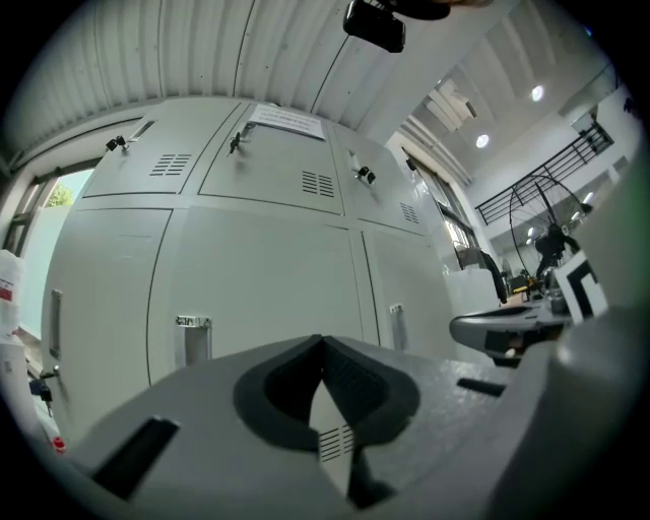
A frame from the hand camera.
Looking through the camera, pixel (266, 337) is about 0.165 m away.
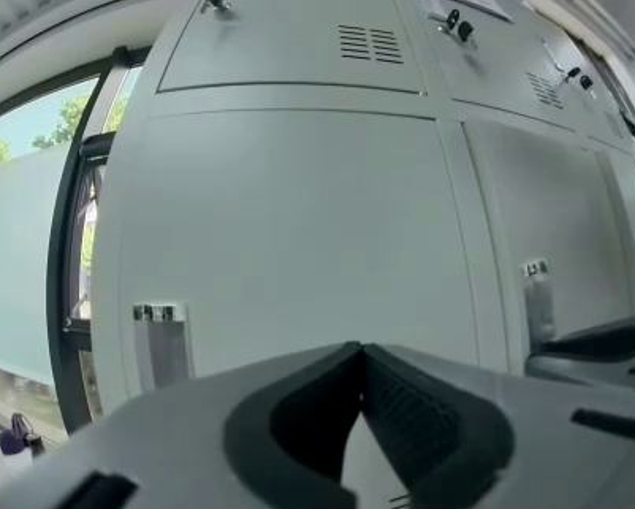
Looking through the camera, pixel (417, 108) is about 0.181 m away.
